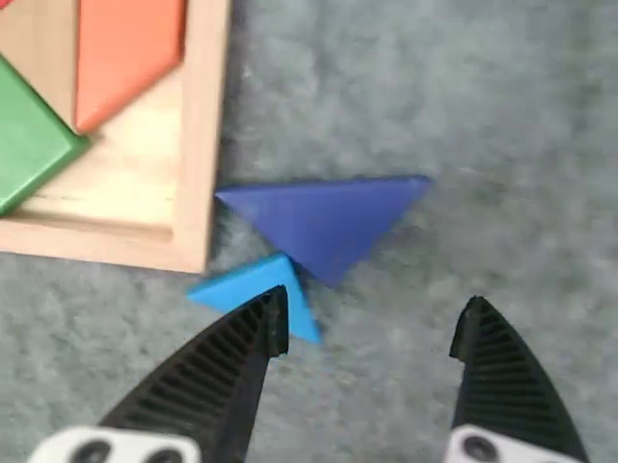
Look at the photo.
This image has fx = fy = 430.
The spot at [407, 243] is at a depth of 15 cm.
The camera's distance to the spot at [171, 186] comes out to 14 cm.
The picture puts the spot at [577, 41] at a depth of 14 cm.
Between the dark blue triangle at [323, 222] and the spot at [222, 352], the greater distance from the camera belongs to the dark blue triangle at [323, 222].
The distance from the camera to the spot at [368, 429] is 17 cm.
